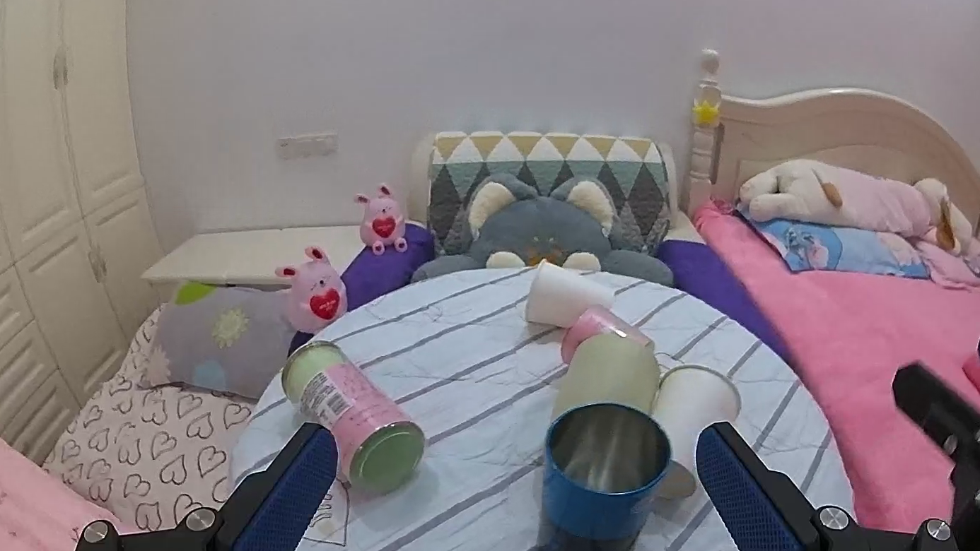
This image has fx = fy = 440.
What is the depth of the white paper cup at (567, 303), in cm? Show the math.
Real span ≈ 5.9 cm
Edge pixels: (560, 326), (578, 274)
Apparent span = √((578 − 560)² + (326 − 274)²) = 55 px
Distance = focal length × real span / apparent span = 440 × 5.9 / 55 = 47.2 cm
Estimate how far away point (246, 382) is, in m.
0.93
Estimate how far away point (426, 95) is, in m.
1.21
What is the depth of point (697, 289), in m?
0.87
